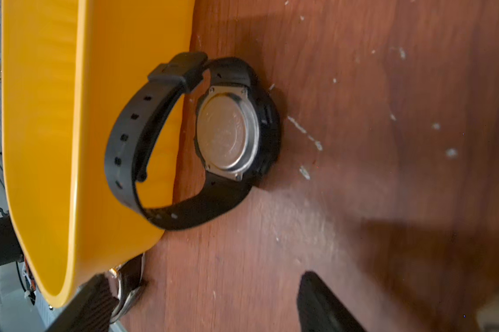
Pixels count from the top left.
**Question:** you're the gripper. is the watch less than 0.1m from your fingertips?
1: No
2: Yes
**Answer:** 2

